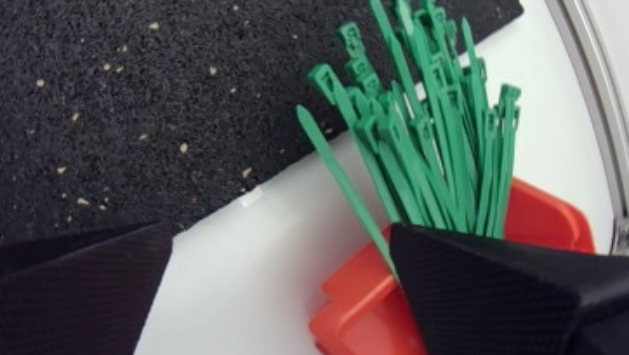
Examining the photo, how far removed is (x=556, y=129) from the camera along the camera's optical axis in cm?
36.2

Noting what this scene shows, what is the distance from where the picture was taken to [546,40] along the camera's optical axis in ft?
1.185

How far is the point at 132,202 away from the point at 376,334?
18.9cm

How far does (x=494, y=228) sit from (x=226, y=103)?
0.170 m

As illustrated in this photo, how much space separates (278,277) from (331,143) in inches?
3.57

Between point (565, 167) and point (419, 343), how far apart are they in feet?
0.816

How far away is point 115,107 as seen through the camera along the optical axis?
0.191m

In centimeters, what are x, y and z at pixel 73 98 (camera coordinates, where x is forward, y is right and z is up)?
(18.2, -13.0, 4.0)

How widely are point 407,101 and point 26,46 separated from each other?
0.204 m

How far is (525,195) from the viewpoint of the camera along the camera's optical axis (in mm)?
202

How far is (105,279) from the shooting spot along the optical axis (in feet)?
0.237

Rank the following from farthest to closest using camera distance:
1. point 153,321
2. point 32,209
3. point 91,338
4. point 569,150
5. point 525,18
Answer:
point 569,150 > point 525,18 > point 153,321 > point 32,209 > point 91,338

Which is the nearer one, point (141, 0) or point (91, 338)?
point (91, 338)

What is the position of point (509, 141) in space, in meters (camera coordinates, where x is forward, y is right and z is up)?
(0.200, 0.109, 0.017)

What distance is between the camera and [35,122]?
173mm

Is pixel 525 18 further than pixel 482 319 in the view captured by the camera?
Yes

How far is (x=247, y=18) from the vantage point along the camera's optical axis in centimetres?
21.9

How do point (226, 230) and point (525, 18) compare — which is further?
point (525, 18)

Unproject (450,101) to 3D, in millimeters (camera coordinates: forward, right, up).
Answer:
(175, 64, 34)

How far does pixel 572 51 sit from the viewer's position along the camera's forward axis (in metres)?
0.376

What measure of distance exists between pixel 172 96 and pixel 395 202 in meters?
0.130

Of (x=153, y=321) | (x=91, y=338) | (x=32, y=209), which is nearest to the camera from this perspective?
(x=91, y=338)

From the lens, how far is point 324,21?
0.239 meters
